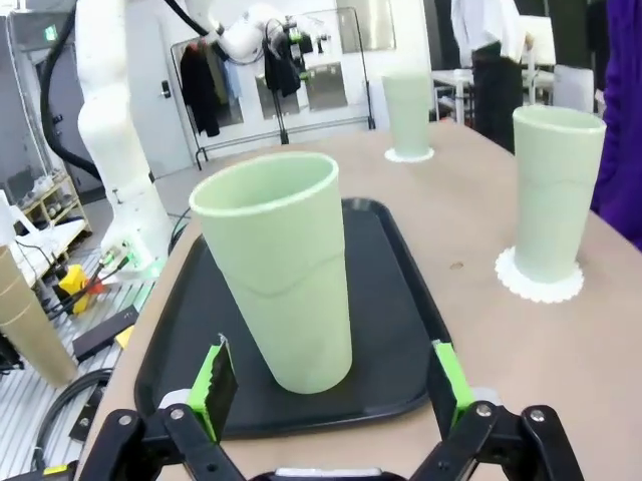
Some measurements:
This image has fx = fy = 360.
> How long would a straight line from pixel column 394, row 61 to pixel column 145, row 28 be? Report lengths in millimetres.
2681 millimetres
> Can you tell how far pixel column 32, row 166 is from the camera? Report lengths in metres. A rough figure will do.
2.40 metres
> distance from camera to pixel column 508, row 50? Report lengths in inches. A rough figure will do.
65 inches
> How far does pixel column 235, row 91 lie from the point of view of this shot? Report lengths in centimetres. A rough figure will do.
329 centimetres
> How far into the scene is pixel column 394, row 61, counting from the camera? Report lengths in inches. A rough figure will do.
145 inches
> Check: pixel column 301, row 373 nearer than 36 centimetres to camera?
yep
